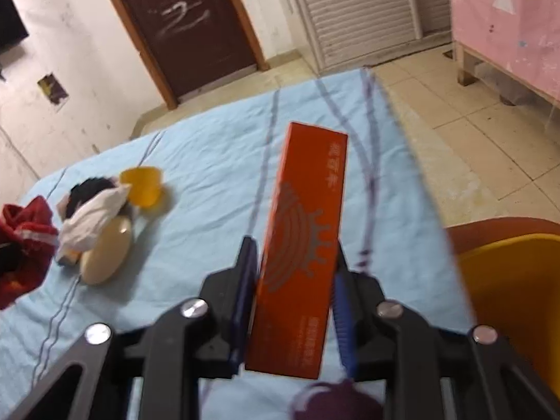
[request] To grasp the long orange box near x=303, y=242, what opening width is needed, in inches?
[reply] roughly 0.9 in
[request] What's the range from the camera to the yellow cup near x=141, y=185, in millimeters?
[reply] 263 mm from the camera.
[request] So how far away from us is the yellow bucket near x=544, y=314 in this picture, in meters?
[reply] Roughly 0.269 m.
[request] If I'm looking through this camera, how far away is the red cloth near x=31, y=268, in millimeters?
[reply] Estimated at 144 mm.
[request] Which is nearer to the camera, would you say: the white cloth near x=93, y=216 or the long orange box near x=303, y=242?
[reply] The long orange box, it seems.
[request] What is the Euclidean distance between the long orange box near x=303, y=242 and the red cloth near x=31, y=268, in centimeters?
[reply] It comes to 17.6 cm.
